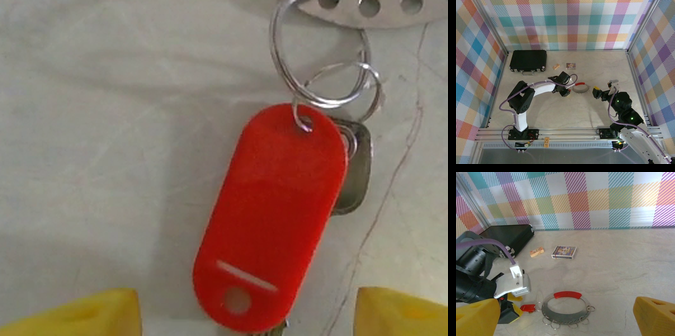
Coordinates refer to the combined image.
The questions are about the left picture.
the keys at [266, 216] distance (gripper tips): 0.7 in
